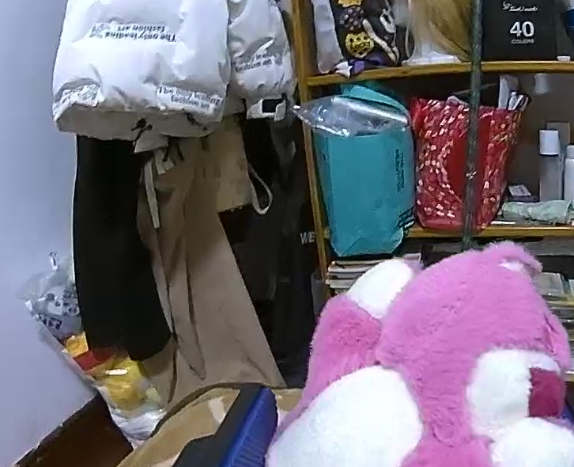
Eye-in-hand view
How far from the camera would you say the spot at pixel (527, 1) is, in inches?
29.8

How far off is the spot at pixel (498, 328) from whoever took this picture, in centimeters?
9.3

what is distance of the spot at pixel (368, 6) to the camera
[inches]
34.6

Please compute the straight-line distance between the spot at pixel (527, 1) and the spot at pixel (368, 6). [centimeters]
30.8

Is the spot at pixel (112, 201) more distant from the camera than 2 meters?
no

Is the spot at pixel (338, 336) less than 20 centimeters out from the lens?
yes

